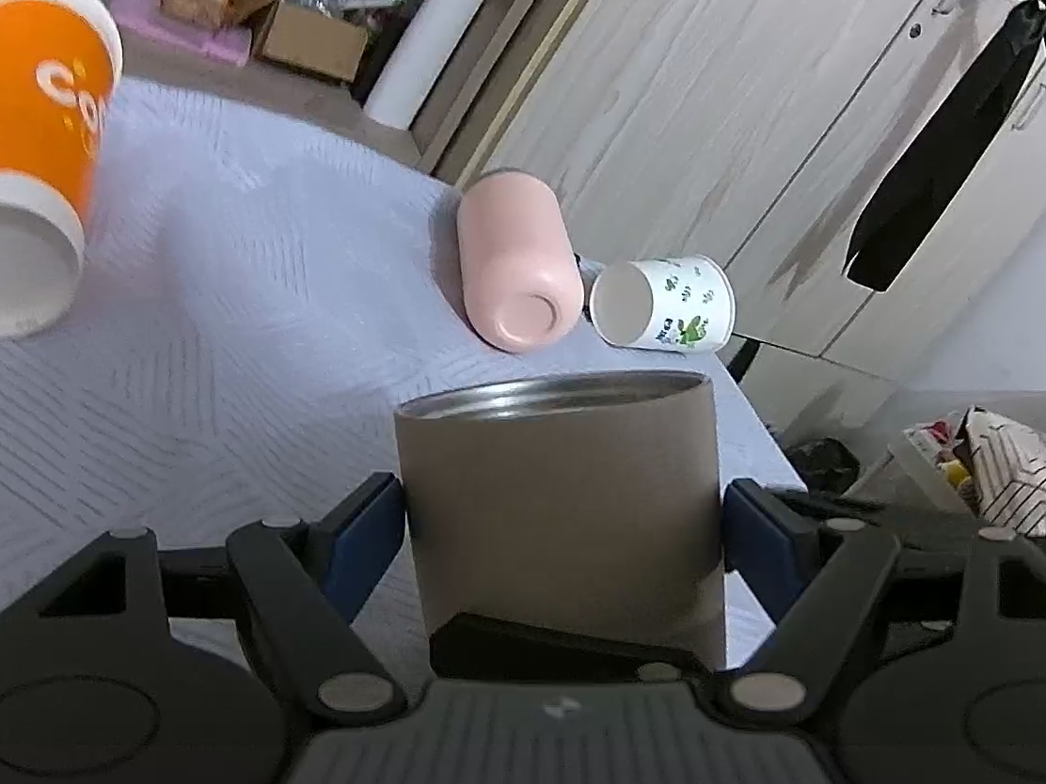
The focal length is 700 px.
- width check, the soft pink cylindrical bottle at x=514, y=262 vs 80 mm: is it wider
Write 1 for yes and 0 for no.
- 0
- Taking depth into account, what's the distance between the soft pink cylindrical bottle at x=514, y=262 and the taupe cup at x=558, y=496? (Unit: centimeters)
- 21.6 cm
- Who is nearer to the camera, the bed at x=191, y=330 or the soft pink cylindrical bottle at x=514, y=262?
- the bed
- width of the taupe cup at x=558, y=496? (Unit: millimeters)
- 61 mm
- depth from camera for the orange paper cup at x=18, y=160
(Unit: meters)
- 0.155 m
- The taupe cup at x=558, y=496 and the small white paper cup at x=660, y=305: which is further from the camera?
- the small white paper cup
